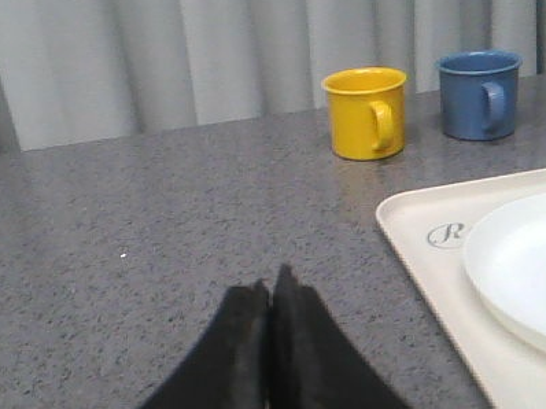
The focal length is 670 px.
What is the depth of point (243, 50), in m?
0.748
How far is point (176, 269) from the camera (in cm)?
47.6
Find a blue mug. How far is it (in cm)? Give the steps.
Pixel: (479, 80)
Edge pixels: (441, 95), (516, 95)
Apparent size = 516 - 441 = 75 px
Physical size ~ 6.7 cm
Distance from the camera = focal length * physical size / apparent size = 670 * 6.7 / 75 = 59.9 cm
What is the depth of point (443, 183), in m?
0.560
